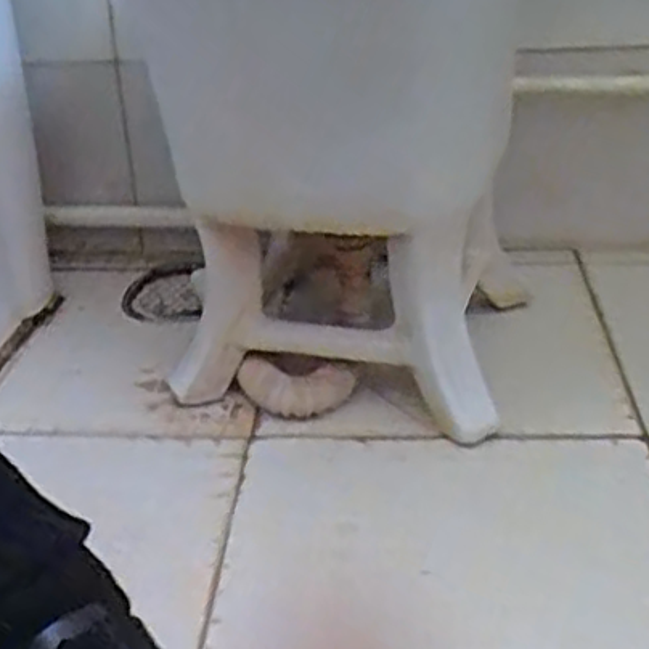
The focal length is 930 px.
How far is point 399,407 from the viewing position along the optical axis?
810 mm

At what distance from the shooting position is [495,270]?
3.138ft

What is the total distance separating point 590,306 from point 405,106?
0.278 metres

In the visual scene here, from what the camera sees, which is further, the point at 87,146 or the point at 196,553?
the point at 87,146

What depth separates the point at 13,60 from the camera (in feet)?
2.943

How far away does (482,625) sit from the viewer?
0.613m

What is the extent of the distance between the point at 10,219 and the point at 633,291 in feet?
2.153

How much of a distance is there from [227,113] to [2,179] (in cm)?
32.5

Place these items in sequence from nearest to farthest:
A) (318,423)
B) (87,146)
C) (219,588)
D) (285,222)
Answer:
(219,588) < (285,222) < (318,423) < (87,146)

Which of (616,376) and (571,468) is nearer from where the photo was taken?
(571,468)

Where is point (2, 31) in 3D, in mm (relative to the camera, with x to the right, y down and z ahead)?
(-308, -280, 867)

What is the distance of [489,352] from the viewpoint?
0.867 m

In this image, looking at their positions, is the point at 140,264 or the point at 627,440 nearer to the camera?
the point at 627,440

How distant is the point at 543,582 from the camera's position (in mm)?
642

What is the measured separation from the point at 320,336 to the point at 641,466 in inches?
10.88

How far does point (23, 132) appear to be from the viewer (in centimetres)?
92.6

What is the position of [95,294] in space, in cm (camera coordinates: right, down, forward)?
(-25.6, -3.3, 103.6)

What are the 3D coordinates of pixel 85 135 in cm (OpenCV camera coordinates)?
(-27.8, -21.9, 106.6)

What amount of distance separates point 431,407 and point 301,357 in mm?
121

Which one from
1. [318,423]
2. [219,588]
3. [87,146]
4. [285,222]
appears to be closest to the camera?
[219,588]

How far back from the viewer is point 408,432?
0.787m

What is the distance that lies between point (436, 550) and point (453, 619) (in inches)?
2.26

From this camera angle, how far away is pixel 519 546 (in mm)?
669
